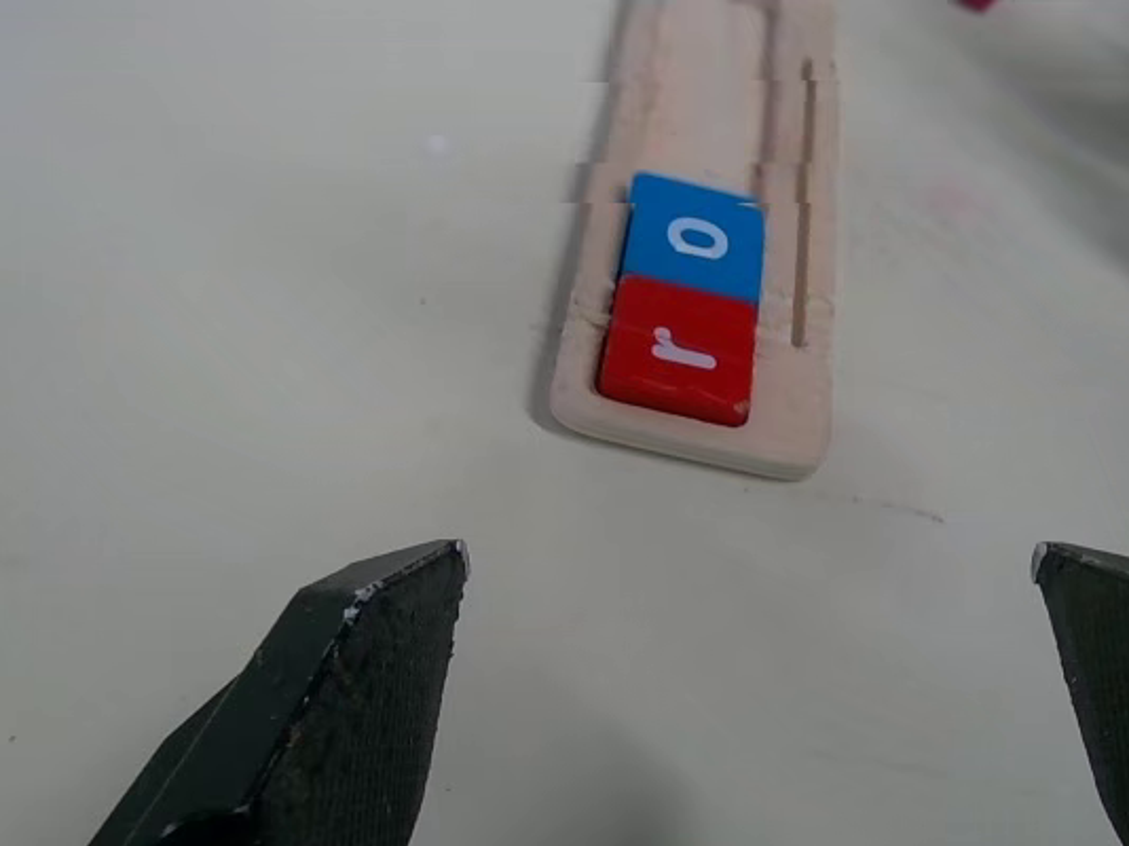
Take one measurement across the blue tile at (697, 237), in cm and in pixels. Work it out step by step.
Physical size ≈ 3.1 cm
Edges: (630, 223), (762, 251)
Size in pixels = √((762 − 630)² + (251 − 223)²) = 135 px
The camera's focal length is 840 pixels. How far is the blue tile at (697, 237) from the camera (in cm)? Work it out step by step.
Depth = focal length × physical size ÷ size in pixels = 840 × 3.1 ÷ 135 = 19.3 cm
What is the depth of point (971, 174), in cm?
22.6
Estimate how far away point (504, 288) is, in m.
0.177
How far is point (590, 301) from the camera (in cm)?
17.7
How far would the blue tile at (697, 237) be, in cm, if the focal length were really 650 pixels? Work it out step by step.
Depth = focal length × physical size ÷ size in pixels = 650 × 3.1 ÷ 135 = 14.9 cm
